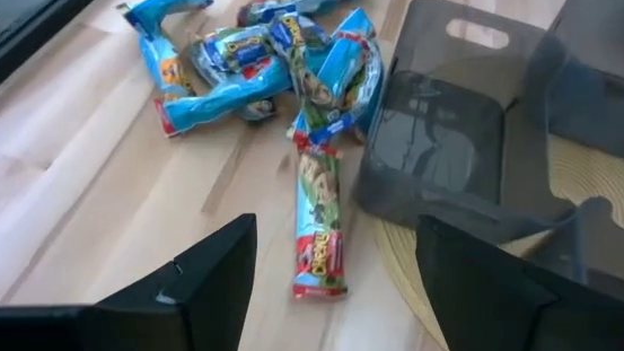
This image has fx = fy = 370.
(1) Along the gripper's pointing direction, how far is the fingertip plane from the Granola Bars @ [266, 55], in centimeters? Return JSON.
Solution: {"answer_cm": 25.0}
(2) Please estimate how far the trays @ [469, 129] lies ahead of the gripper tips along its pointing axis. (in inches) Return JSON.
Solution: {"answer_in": 9.8}
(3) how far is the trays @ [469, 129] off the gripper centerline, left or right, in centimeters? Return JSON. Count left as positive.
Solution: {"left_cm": -15.0}
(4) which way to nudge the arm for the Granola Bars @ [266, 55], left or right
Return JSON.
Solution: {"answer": "left"}
